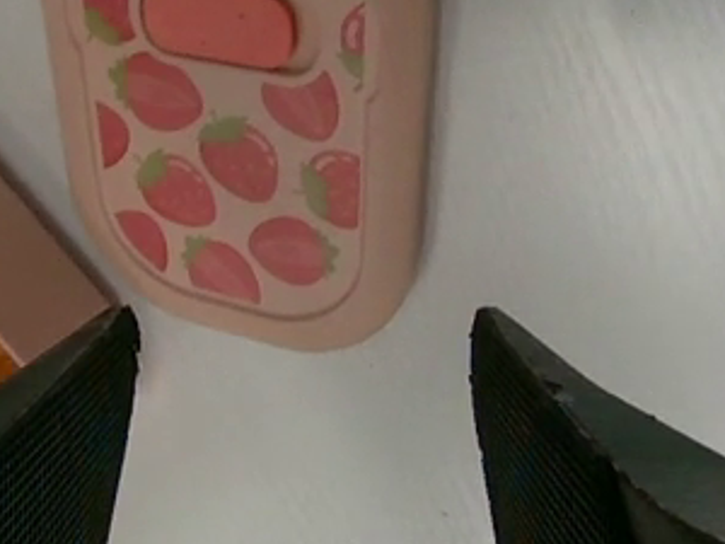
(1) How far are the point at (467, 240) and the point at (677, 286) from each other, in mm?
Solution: 50 millimeters
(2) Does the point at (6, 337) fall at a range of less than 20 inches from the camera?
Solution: Yes
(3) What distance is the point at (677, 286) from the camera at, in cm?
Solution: 22.2 centimeters
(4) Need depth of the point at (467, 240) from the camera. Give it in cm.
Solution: 23.6 centimeters
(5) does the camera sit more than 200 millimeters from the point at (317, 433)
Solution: Yes
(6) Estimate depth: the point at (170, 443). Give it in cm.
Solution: 32.7 centimeters
